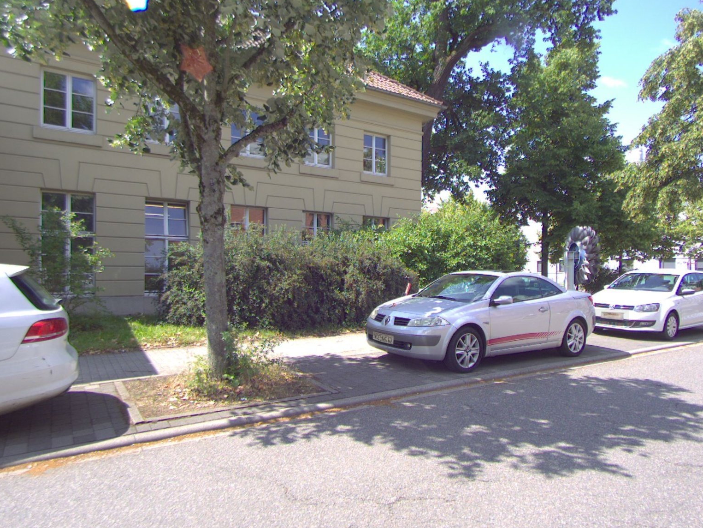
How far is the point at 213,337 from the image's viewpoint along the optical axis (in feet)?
17.1

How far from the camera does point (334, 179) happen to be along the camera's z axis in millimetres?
16625

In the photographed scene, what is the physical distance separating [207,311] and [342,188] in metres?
12.1

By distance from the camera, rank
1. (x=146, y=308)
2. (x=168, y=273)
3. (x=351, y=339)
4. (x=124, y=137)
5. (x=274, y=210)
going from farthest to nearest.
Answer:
(x=274, y=210) > (x=146, y=308) > (x=168, y=273) > (x=351, y=339) > (x=124, y=137)

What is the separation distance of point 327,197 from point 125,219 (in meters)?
6.81

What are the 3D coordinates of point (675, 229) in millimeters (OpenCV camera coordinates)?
(21083, -2169, 30494)

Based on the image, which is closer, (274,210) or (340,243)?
(340,243)

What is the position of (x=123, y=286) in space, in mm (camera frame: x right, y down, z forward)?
(-6528, 612, 12731)

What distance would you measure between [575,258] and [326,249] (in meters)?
13.5

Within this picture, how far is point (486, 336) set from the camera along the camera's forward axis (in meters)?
6.68

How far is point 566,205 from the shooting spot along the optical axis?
2277 centimetres

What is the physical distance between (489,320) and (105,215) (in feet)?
35.6

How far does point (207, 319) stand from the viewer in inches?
204

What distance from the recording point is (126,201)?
12.8 m

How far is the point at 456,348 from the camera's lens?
20.8 feet

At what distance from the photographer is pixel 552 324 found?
7.44 metres

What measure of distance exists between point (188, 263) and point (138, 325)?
193cm

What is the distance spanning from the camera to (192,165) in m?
5.66

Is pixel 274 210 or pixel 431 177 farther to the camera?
pixel 431 177

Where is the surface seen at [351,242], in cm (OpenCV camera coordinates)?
(-1, -53, 1148)

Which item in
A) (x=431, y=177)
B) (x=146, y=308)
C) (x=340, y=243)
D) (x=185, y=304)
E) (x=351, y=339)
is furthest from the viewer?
(x=431, y=177)

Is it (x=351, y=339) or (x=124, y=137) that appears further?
(x=351, y=339)

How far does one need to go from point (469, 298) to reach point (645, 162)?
1087 centimetres
